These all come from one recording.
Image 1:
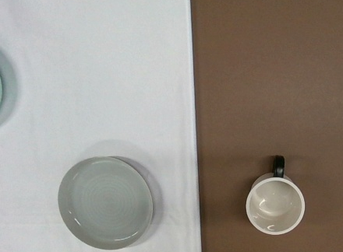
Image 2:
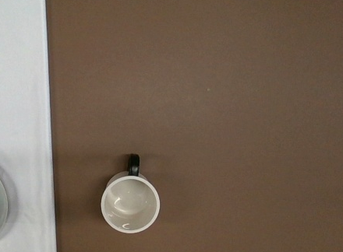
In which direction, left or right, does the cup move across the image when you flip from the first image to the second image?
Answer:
Left.
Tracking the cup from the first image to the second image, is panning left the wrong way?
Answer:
No.
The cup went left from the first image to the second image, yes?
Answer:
Yes.
